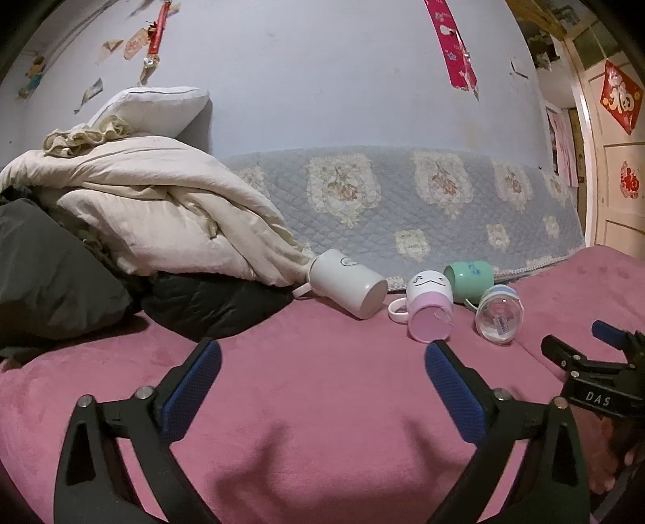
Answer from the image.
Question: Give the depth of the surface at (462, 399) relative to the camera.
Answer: That's 7.0 cm.

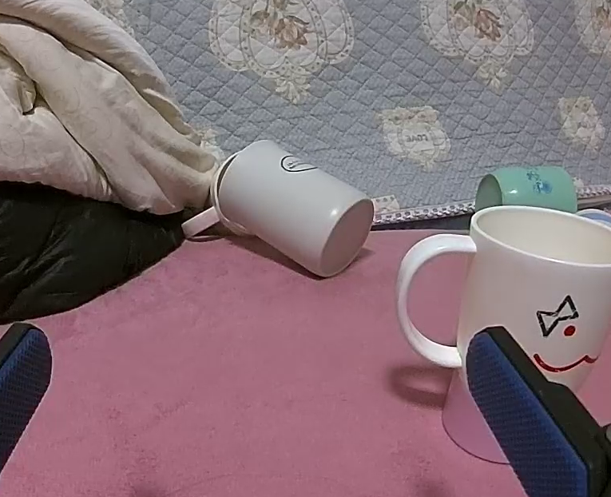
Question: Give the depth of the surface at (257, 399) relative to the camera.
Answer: That's 24.1 cm.

